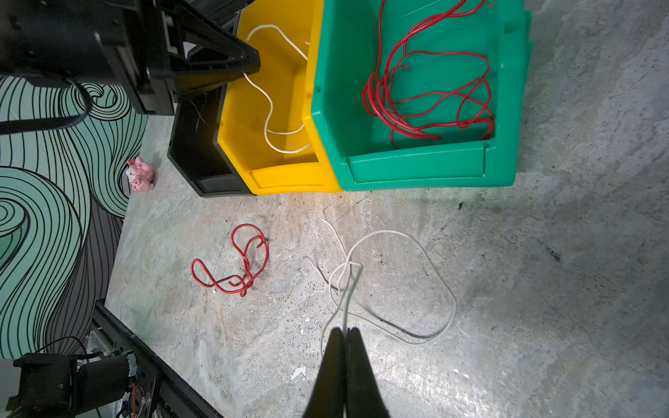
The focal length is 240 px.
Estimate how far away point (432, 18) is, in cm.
19.8
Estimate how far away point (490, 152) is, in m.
0.13
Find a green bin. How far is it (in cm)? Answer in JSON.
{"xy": [458, 160], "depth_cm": 14.4}
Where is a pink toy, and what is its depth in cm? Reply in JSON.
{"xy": [140, 170], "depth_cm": 49.1}
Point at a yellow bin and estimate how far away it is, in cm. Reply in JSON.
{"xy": [273, 171], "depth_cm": 23.2}
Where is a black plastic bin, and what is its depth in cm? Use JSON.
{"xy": [196, 155], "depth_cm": 31.8}
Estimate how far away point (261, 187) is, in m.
0.25
